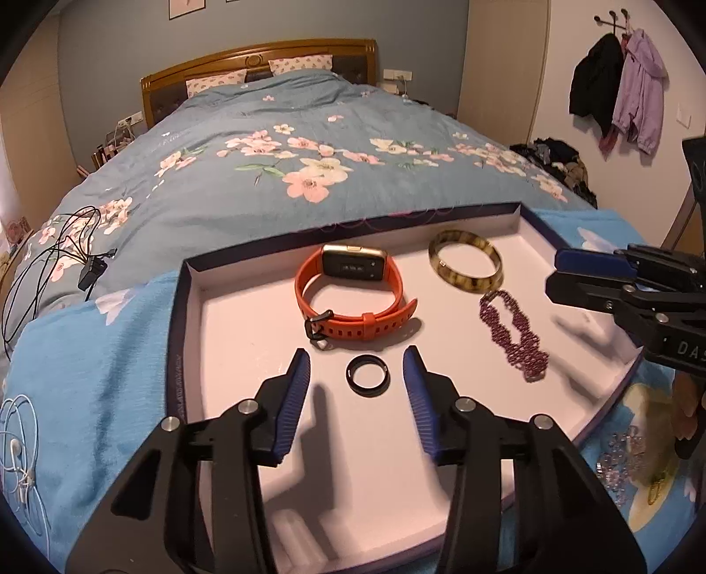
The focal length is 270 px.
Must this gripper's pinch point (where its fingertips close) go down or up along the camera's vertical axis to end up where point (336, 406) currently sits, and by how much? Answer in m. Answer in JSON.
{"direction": "down", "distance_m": 0.026}

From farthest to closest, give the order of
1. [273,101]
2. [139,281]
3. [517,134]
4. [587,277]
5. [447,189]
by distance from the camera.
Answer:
1. [517,134]
2. [273,101]
3. [447,189]
4. [139,281]
5. [587,277]

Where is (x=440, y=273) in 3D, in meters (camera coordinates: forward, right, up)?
(0.190, 0.061, 0.008)

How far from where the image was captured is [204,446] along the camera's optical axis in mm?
62

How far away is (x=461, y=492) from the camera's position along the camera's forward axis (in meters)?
0.045

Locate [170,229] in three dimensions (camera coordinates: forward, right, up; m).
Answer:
(0.313, -0.262, 0.078)

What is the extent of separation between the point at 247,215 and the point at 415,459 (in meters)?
0.341

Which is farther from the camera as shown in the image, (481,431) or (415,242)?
(415,242)

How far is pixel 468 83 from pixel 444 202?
2280mm

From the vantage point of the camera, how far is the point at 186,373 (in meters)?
0.117

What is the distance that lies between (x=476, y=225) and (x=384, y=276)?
109 mm

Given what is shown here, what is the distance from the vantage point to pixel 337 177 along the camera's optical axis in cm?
41.4

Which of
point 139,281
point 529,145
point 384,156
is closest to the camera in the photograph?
point 139,281

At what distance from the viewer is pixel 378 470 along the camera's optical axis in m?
0.104

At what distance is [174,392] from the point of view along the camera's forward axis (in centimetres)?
9.9

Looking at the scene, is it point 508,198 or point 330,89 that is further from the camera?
point 330,89

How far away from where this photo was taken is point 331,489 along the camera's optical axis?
97 mm

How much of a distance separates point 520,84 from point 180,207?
2.157m

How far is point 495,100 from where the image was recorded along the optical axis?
1.558m

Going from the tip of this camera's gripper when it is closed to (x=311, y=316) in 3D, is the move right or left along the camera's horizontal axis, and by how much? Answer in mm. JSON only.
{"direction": "left", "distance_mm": 23}

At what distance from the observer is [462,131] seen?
0.840m

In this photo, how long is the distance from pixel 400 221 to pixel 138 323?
20.7 cm

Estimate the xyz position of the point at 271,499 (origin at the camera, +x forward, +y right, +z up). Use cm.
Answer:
(9.1, -3.9, -9.8)

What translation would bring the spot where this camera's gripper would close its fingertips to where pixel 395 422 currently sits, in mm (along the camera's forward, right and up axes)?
(-10, 20, -33)

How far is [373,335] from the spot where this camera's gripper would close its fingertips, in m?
0.021

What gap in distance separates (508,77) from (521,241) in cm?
210.0

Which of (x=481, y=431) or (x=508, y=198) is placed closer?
(x=481, y=431)
